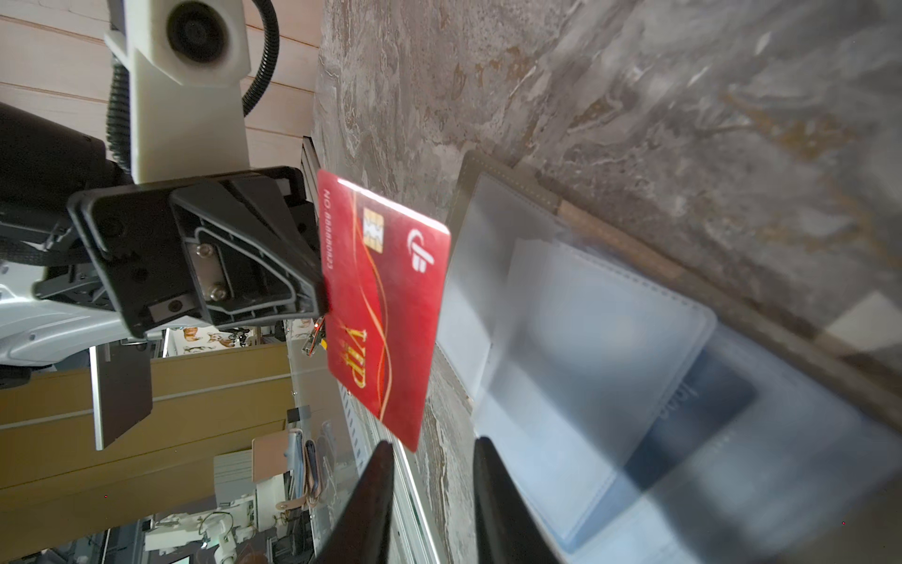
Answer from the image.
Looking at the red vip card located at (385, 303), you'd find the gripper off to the right in this shot.
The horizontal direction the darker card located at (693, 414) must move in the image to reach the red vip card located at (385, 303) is left.
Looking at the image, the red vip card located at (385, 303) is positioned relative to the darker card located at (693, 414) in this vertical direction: up.
